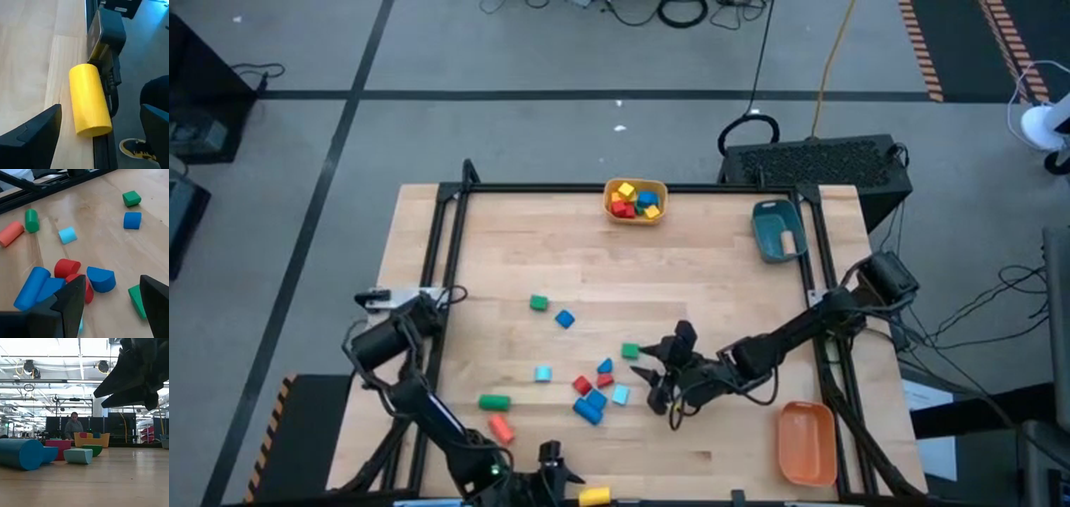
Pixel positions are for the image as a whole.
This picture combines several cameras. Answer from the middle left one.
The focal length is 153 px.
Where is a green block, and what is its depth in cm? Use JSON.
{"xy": [135, 300], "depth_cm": 17.8}
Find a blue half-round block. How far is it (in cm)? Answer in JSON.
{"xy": [101, 279], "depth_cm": 19.7}
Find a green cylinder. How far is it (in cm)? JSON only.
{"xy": [31, 219], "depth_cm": 33.9}
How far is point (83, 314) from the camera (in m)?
0.20
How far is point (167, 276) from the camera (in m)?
0.21
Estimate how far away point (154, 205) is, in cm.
33.1
